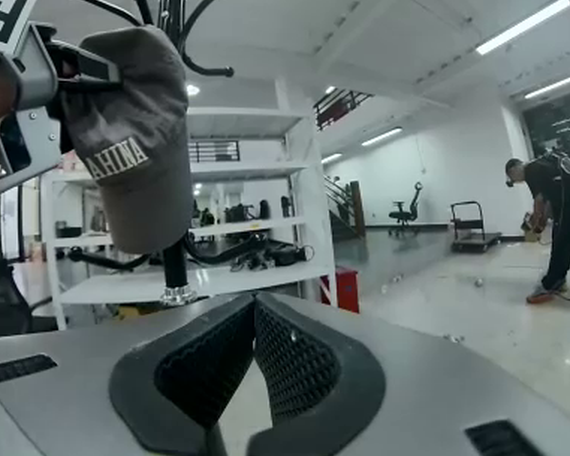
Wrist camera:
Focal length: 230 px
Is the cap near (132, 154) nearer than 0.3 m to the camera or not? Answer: Yes
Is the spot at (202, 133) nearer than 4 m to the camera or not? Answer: Yes
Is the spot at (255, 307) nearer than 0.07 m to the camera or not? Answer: No
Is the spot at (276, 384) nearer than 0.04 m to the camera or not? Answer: No
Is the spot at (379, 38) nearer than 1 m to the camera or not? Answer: No
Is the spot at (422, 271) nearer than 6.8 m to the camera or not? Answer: Yes
